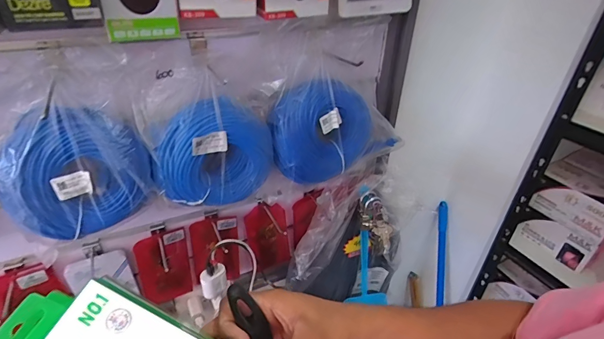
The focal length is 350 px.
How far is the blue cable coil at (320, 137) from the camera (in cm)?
58.0
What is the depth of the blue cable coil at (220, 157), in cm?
50.2
